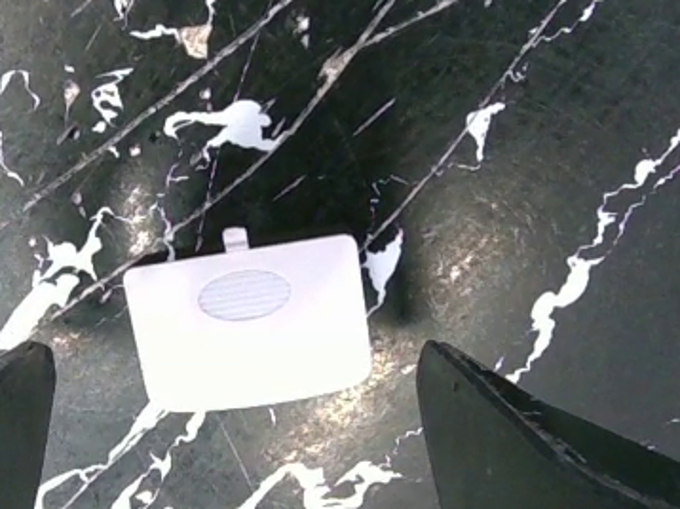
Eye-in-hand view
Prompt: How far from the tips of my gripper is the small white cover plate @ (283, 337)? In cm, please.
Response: 1.5

